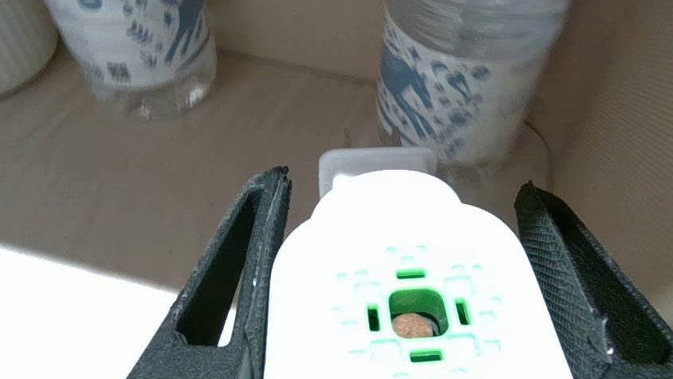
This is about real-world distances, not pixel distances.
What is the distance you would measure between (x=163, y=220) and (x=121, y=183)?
1.26 inches

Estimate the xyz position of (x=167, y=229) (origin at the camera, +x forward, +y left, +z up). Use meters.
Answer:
(0.239, 0.077, -0.019)

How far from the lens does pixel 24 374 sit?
0.20 metres

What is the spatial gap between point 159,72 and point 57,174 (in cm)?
7.2

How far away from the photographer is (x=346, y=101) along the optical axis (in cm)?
28.0

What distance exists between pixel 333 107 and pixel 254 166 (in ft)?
0.18

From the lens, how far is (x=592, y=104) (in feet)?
0.71

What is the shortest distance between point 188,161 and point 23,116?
0.10 m

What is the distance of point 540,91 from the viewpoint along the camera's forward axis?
24.7 centimetres

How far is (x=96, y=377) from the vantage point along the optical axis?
194mm

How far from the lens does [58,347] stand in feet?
0.66

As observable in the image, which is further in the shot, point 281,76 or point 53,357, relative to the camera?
point 281,76

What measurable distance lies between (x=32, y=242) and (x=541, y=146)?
248mm

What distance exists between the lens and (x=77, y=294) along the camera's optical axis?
8.61 inches

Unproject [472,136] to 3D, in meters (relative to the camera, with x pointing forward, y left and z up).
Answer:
(0.214, -0.057, 0.022)

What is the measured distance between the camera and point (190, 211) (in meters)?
0.25

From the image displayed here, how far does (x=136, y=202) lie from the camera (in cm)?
24.9

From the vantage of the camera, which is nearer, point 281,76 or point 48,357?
point 48,357

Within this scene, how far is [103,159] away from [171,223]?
0.179 ft

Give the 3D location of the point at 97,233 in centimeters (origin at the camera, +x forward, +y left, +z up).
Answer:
(23.9, 10.9, -2.0)
